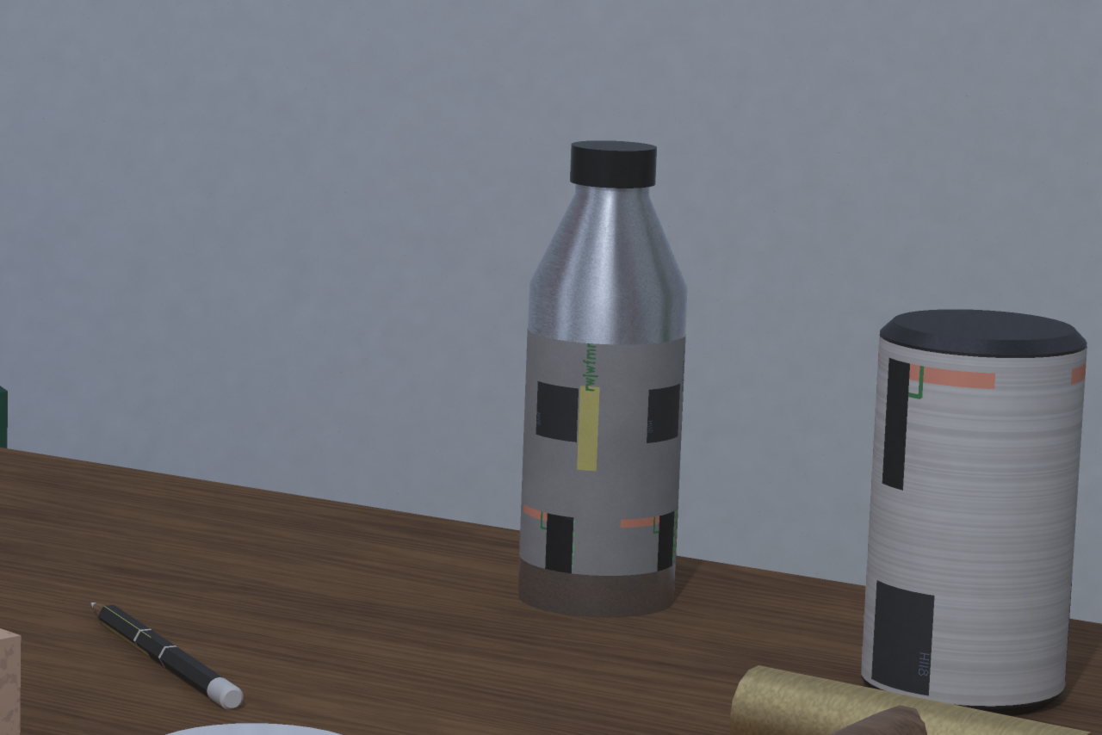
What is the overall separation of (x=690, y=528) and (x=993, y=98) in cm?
56.6

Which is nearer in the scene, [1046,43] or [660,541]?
[660,541]

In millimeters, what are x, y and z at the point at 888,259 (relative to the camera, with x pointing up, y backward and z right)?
(115, -3689, 360)

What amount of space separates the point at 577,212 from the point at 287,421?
257.7cm

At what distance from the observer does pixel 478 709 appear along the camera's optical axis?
1.090 metres

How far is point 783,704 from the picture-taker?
3.390ft

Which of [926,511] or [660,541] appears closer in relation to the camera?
[926,511]

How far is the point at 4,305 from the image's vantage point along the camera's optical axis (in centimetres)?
375.6

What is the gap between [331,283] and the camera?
3.730m

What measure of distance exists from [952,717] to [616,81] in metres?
2.695

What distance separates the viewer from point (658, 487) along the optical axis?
1.209 meters

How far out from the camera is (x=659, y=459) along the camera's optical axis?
3.962 feet

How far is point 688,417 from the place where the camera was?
3732 mm

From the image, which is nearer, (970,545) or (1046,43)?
(970,545)

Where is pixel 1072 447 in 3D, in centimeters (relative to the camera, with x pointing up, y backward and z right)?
(-2.6, -109.7, 16.5)

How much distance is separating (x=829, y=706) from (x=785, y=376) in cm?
269.8

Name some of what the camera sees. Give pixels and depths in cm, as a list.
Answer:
- pencil (170, 656): 111.6 cm

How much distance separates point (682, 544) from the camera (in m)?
3.757
